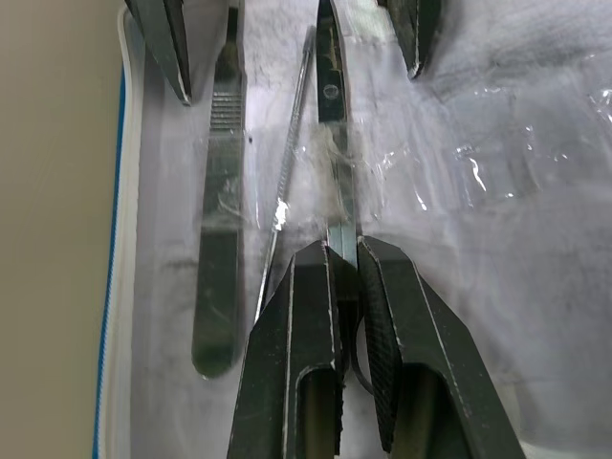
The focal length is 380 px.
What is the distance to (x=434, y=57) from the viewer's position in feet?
0.395

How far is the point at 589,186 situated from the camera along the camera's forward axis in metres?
0.097

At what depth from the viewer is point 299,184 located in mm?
111

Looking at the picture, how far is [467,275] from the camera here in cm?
9.8

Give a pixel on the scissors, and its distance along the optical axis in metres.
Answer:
(338,142), 0.114 metres

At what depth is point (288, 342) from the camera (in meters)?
0.063

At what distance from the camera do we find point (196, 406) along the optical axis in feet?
0.306

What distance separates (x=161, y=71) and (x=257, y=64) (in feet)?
0.105

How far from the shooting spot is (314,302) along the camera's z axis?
0.231 feet

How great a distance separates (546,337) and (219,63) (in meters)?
0.124

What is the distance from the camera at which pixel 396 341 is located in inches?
2.46

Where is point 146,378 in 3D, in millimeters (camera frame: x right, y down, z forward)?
(-41, 39, 95)

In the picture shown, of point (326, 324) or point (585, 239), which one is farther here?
point (585, 239)

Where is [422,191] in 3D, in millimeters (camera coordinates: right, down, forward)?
(33, -10, 107)

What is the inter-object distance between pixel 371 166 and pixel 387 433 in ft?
0.232

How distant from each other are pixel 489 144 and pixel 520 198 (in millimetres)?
18

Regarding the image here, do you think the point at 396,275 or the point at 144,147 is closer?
the point at 396,275
